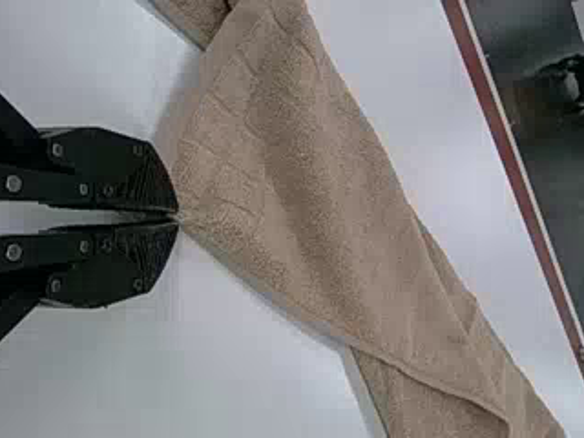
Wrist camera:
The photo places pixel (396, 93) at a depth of 37.8 centimetres.
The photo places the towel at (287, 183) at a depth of 26.7 centimetres.
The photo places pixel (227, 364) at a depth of 24.2 centimetres.
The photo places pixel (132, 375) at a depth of 20.9 centimetres.
